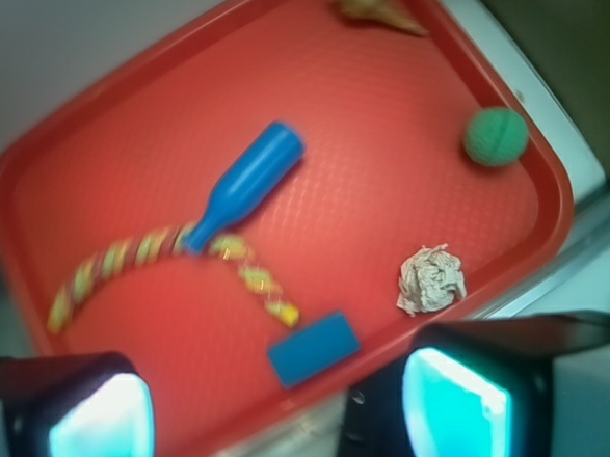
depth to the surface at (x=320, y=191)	26.4 centimeters.
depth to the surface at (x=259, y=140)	24.4 centimeters.
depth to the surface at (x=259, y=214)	26.2 centimeters.
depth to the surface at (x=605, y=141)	25.6 centimeters.
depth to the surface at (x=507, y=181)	26.3 centimeters.
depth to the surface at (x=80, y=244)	26.3 centimeters.
